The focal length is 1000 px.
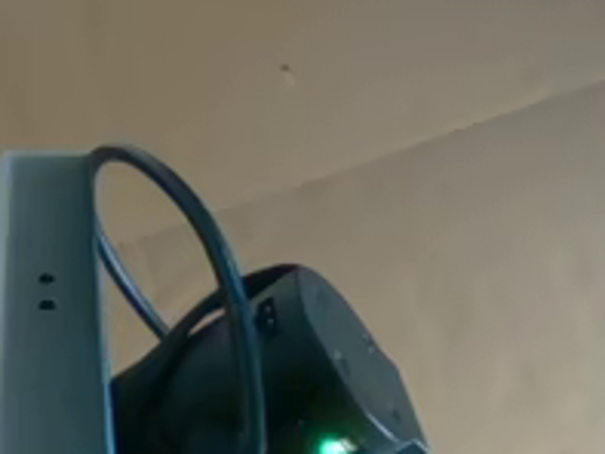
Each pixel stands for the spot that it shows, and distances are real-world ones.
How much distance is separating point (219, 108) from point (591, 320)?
42.5cm

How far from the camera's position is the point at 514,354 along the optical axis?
1.09 meters

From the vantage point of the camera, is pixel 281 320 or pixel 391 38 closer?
pixel 281 320

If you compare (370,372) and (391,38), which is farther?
(391,38)

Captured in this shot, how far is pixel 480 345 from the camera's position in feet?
3.57

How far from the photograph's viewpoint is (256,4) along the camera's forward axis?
1.04 metres

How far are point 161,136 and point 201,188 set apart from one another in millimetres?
69

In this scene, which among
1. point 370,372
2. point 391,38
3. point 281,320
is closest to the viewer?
point 281,320

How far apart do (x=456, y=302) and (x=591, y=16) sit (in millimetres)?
307

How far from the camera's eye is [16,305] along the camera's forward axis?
9.9 cm

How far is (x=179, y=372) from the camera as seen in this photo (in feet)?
0.93

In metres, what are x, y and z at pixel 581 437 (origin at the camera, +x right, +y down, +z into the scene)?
(0.269, 0.211, 1.101)

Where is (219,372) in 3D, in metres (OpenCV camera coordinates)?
(-0.023, 0.040, 0.275)

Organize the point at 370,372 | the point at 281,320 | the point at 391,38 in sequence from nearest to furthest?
the point at 281,320
the point at 370,372
the point at 391,38

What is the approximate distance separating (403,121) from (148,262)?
0.991ft

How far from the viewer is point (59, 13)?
1.03m

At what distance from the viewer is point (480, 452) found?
3.616 feet

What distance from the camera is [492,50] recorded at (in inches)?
41.34

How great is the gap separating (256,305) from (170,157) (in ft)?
2.59

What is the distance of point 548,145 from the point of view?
1.06 metres

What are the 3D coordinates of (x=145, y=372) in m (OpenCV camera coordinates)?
(-0.047, 0.043, 0.293)

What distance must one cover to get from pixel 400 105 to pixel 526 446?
0.37 metres
